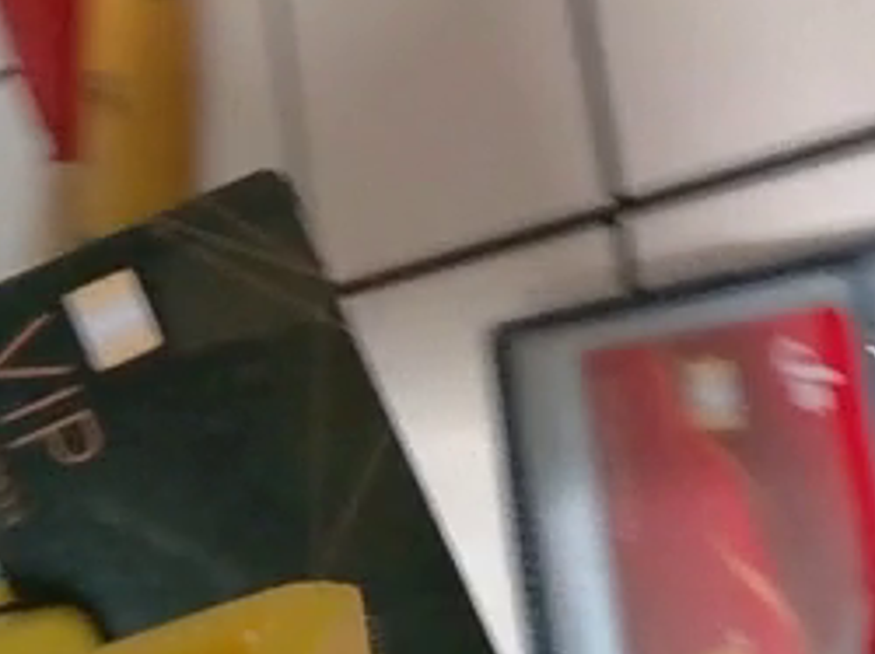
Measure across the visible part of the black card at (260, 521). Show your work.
True size ≈ 4.6 cm
Opposite edges: (76, 604), (408, 455)
Size in pixels = √((408 - 76)² + (604 - 455)²) = 364 px
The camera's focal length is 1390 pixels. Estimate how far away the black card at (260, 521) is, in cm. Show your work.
Distance from the camera = focal length × true size / size in pixels = 1390 × 4.6 / 364 = 17.6 cm
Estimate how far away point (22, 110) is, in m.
0.435
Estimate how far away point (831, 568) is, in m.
0.203
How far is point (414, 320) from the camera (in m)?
0.293
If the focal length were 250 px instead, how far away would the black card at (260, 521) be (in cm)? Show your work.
Distance from the camera = focal length × true size / size in pixels = 250 × 4.6 / 364 = 3.2 cm
